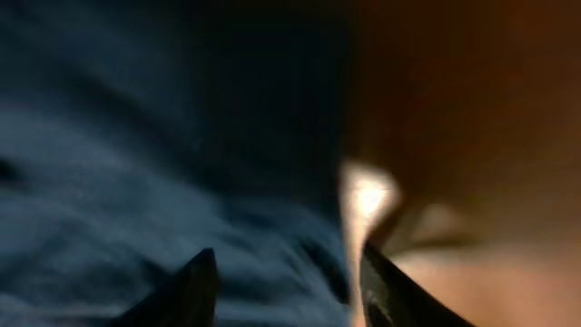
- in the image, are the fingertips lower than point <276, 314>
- No.
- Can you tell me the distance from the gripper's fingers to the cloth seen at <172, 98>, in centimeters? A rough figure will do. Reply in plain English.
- Around 6 cm, I'd say.
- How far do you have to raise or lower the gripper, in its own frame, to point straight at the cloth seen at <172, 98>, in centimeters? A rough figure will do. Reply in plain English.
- It's 5 cm up.
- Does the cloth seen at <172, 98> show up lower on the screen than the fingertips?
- No.
